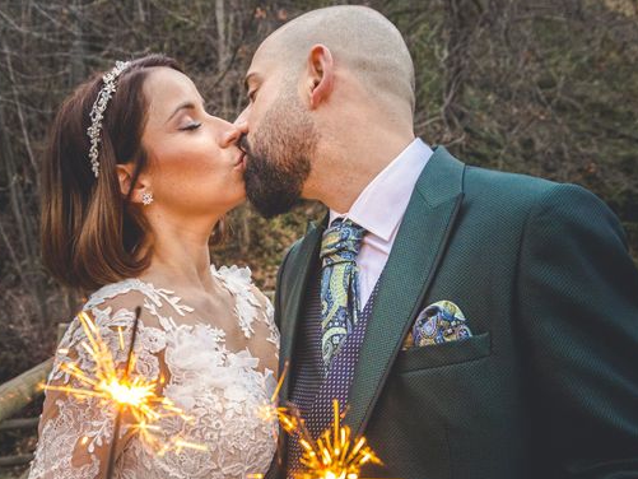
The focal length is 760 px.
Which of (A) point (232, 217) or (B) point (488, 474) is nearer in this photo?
(B) point (488, 474)

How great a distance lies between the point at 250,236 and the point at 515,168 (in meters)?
3.77

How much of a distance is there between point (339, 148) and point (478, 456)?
2.81 ft

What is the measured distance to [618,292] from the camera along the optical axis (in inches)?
61.9

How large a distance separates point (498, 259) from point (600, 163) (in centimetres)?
1080

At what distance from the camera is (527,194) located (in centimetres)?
169

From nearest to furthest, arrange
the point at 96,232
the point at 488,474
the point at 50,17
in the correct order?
the point at 488,474 → the point at 96,232 → the point at 50,17

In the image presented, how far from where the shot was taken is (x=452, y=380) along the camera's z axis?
5.26ft

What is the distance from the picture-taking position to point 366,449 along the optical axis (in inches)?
65.2

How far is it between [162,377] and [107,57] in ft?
21.2

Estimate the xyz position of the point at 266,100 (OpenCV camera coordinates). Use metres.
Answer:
(-0.15, -0.39, 2.13)

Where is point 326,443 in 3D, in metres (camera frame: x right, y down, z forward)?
(0.02, 0.47, 1.76)

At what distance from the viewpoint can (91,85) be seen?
2425mm

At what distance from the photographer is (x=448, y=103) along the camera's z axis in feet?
31.0

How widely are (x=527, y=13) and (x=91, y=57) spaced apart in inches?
235

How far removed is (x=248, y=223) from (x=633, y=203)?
6567 millimetres

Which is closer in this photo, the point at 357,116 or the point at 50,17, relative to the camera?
the point at 357,116

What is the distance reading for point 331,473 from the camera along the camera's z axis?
162cm

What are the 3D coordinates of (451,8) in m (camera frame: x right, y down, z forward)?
(1.73, -3.02, 10.15)

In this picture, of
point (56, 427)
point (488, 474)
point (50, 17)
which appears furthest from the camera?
point (50, 17)

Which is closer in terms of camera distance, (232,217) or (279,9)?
(279,9)

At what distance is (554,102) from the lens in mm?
10957

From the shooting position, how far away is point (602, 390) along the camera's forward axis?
1.49 meters
